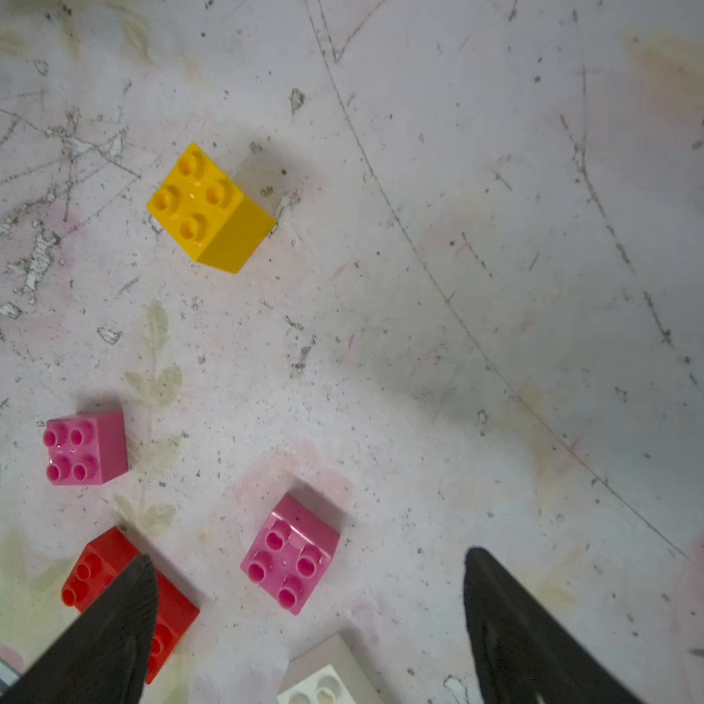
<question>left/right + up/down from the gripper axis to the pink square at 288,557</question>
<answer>left 0.008 m / down 0.065 m</answer>
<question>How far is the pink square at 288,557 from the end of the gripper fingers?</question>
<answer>0.085 m</answer>
